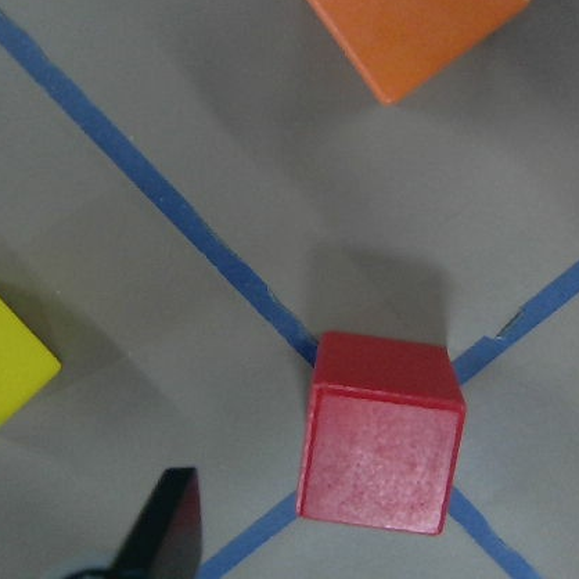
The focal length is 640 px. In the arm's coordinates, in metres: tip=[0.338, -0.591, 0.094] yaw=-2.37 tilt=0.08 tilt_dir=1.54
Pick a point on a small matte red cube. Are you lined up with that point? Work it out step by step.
Small matte red cube: pixel (387, 406)
Spot straight below the gripper: (388, 407)
Offset right in the picture ~ -0.001 m
Offset up in the picture ~ 0.001 m
Picture right, in the arm's axes = (cos(yaw), sin(yaw)) = (cos(-2.37), sin(-2.37)) = (-0.717, -0.697)
Picture up, in the arm's axes = (-sin(yaw), cos(yaw)) = (0.697, -0.717)
Move = offset right * picture right + offset up * picture up = -0.001 * (-0.717, -0.697) + 0.001 * (0.697, -0.717) = (0.001, 0.000) m
Target = tip + move = (0.338, -0.591) + (0.001, 0.000) = (0.339, -0.591) m
Distance to move = sqrt(0.001**2 + 0.000**2) = 0.001 m
Lined up (within 0.02 m)? 0.001 < 0.02, so yes
